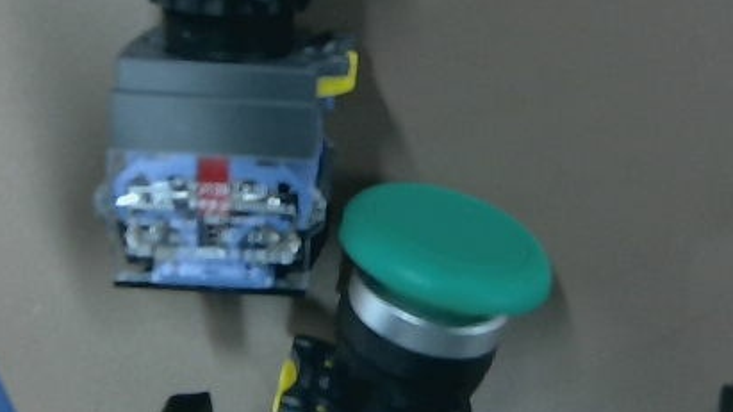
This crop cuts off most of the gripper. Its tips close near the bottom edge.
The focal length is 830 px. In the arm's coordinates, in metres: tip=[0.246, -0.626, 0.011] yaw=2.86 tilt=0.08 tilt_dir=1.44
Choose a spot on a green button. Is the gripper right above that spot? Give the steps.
Green button: at (439, 247)
Spot straight below the gripper: (459, 408)
Offset right in the image ≈ -0.004 m
Offset up in the image ≈ 0.038 m
Image right, in the arm's axes = (cos(yaw), sin(yaw)) = (cos(2.86), sin(2.86)) = (-0.961, 0.278)
Image up, in the arm's axes = (-sin(yaw), cos(yaw)) = (-0.278, -0.961)
Move = offset right × image right + offset up × image up = -0.004 × (-0.961, 0.278) + 0.038 × (-0.278, -0.961) = (-0.007, -0.038) m
Target = tip + move = (0.246, -0.626) + (-0.007, -0.038) = (0.239, -0.664) m
Distance to move = √((-0.007)² + (-0.038)²) = 0.039 m
Lined up (within 0.02 m)? 0.039 ≥ 0.02, so no
